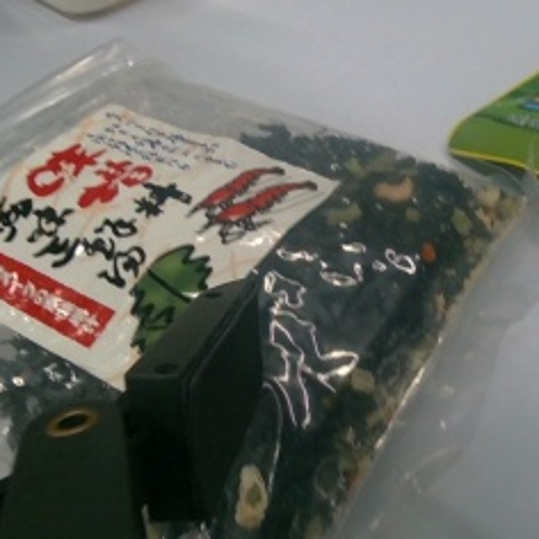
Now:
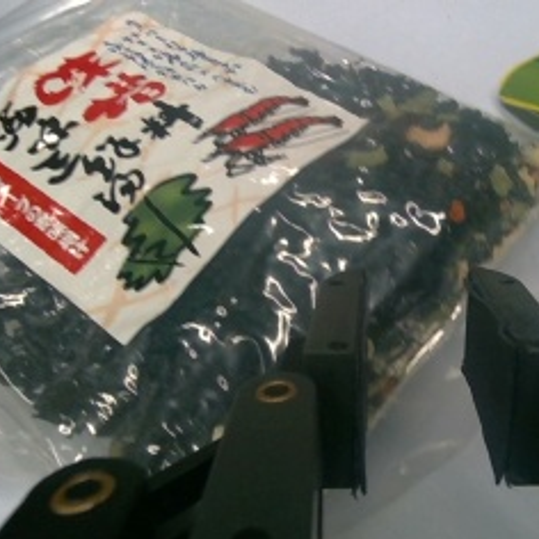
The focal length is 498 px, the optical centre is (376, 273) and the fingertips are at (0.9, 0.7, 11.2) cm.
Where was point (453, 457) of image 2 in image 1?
[454, 463]
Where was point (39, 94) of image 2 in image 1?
[32, 188]
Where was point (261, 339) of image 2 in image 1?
[275, 383]
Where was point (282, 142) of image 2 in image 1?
[266, 209]
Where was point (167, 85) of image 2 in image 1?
[153, 168]
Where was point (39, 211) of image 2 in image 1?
[46, 293]
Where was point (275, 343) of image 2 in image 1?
[286, 385]
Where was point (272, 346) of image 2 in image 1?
[284, 388]
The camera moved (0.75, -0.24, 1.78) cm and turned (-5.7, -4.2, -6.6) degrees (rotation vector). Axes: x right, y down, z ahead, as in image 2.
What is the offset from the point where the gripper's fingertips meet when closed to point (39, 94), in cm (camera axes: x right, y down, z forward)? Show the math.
In image 1: (32, 188)
Lens distortion: small
Without the rotation = (32, 188) rotated by (5.7, 4.2, 6.6) degrees = (90, 105)
Shift in x = 90 − 39 = 51 px
Pixels from centre = 90 − 376 = -286 px
Depth = (focal length × move right − pixels from centre × move ahead) ÷ shift = (498 × 0.75 − (-286) × 1.78) ÷ 51 = (373.5 − (-509.08)) ÷ 51 = 882.58 ÷ 51 = 17.3 cm
Right of the camera = (x − centre x) × depth ÷ focal length = (39 − 376) × 17.3 ÷ 498 = -11.7 cm
Down from the camera = (y − centre y) × depth ÷ focal length = (94 − 273) × 17.3 ÷ 498 = -6.2 cm
Offset = (right, down, depth) − fingertips = (-11.7, -6.2, 17.3) − (0.9, 0.7, 11.2) = (-12.6, -6.9, 6.1) cm
Between the fingers? no
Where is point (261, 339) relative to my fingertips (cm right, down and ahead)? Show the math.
In image 1: (275, 383)
Lens distortion: small
Without the rotation = (275, 383) rotated by (5.7, 4.2, 6.6) degrees = (305, 321)
Shift in x = 305 − 261 = 44 px
Pixels from centre = 305 − 376 = -71 px
Depth = (focal length × move right − pixels from centre × move ahead) ÷ shift = (498 × 0.75 − (-71) × 1.78) ÷ 44 = (373.5 − (-126.38)) ÷ 44 = 499.88 ÷ 44 = 11.4 cm
Right of the camera = (x − centre x) × depth ÷ focal length = (261 − 376) × 11.4 ÷ 498 = -2.6 cm
Down from the camera = (y − centre y) × depth ÷ focal length = (339 − 273) × 11.4 ÷ 498 = 1.5 cm
Offset = (right, down, depth) − fingertips = (-2.6, 1.5, 11.4) − (0.9, 0.7, 11.2) = (-3.5, 0.8, 0.2) cm
Between the fingers? maybe
